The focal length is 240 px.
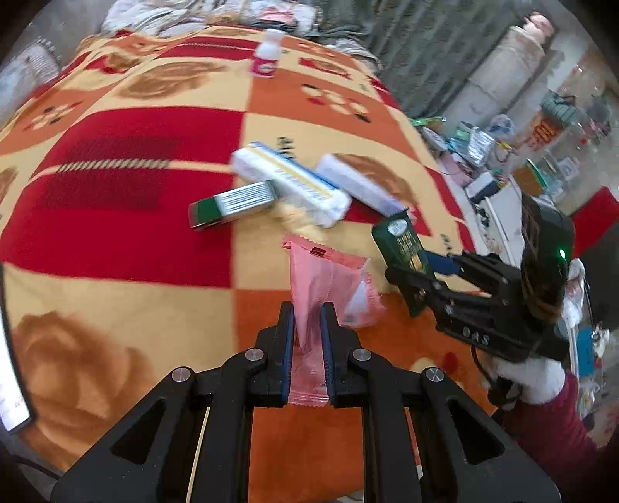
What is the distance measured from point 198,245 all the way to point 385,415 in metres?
0.178

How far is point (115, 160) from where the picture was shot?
0.601 feet

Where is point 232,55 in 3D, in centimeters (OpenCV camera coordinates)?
(-17.4, -46.2, 39.7)

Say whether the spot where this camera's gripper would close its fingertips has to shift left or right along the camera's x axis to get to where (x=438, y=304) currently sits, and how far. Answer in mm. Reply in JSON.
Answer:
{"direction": "right", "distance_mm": 89}

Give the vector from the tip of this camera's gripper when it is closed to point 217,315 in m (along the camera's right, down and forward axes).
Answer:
(-0.065, 0.011, 0.032)

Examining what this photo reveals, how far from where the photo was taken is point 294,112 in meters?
0.330

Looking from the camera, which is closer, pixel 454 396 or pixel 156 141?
pixel 454 396

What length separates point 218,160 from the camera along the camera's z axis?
232mm

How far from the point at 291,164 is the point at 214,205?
100mm

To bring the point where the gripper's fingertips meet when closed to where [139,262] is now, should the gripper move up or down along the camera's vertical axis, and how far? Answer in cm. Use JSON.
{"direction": "up", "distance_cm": 2.8}

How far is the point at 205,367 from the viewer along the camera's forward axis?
0.462 ft

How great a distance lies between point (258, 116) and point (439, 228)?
1.030 ft

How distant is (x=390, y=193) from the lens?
312mm

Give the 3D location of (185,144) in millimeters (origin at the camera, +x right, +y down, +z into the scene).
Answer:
(-137, -123, 226)

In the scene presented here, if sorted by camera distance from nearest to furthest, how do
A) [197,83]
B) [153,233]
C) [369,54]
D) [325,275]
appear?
[325,275]
[153,233]
[197,83]
[369,54]

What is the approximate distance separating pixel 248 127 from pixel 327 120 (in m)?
0.146

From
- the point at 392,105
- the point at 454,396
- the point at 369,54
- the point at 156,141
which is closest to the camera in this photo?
the point at 454,396

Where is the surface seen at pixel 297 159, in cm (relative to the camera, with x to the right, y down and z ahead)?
(-1.1, -11.3, 27.6)

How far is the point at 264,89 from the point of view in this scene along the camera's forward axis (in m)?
0.342

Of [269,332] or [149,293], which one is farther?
[149,293]

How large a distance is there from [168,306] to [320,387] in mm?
119

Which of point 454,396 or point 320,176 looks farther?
point 320,176

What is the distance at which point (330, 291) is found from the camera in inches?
4.86

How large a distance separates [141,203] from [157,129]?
122 mm

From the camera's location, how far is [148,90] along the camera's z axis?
0.253 meters

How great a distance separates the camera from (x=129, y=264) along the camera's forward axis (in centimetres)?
15.1

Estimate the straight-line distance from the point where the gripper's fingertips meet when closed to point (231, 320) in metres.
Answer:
0.066
